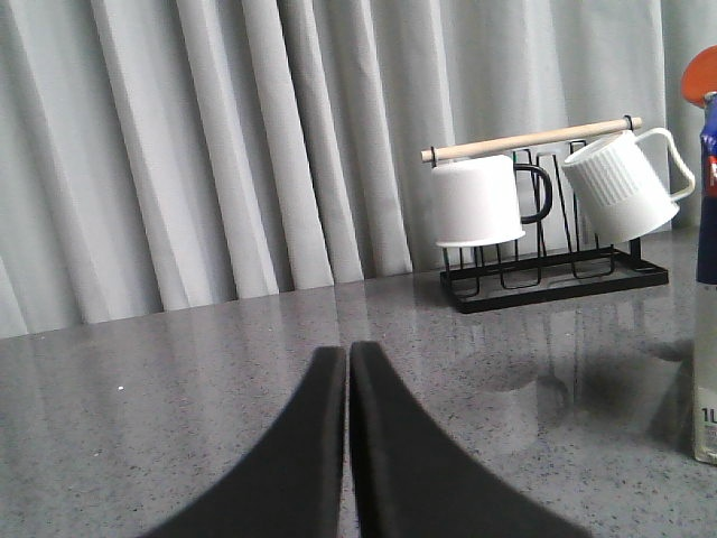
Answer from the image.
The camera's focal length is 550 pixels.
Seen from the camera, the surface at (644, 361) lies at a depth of 0.441 m.
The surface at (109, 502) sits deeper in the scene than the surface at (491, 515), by 0.297 m.
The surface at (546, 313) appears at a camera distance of 0.567 m.
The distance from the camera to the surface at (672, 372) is 0.417 m.
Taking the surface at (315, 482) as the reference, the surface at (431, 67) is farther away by 0.685 m.
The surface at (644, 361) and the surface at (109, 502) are 0.404 m apart.
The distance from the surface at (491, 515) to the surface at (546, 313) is 0.537 m.
